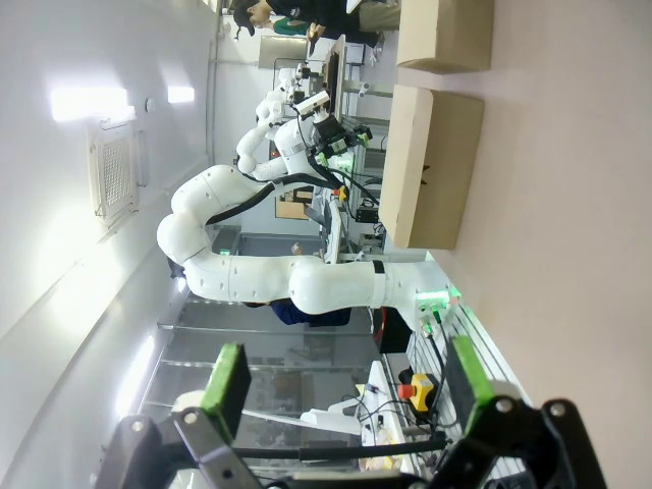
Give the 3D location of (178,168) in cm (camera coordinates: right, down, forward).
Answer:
(-176.9, -100.7, 410.1)

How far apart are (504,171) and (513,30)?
0.620 feet

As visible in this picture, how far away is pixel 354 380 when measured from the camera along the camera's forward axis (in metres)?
3.93

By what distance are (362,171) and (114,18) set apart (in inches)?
91.13

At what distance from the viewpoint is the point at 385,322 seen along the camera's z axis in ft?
7.59

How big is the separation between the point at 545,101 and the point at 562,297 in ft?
0.69

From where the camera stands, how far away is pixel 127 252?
9.470 feet

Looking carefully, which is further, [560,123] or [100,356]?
[100,356]

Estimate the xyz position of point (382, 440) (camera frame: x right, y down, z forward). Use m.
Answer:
(0.157, 0.519, 0.911)

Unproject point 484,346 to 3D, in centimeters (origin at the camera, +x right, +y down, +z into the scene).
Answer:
(32.2, 19.2, 68.0)

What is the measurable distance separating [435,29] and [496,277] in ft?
1.11

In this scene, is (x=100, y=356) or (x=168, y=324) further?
(x=168, y=324)

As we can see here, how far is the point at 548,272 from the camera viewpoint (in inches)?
13.08

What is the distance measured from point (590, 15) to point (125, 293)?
351.2 cm

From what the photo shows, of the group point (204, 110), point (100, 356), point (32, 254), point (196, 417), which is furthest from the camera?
point (204, 110)

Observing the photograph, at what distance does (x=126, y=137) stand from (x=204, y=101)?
8.329 ft

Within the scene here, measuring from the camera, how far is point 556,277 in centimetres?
31.9

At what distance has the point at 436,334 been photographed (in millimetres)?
850

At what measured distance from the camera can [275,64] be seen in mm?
5175

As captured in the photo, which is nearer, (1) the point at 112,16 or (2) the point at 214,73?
(1) the point at 112,16

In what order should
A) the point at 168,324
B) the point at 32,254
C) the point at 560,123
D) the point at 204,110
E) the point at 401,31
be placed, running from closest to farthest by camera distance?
the point at 560,123 < the point at 401,31 < the point at 32,254 < the point at 168,324 < the point at 204,110

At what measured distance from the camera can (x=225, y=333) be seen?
4232mm

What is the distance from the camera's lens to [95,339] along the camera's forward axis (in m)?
2.43
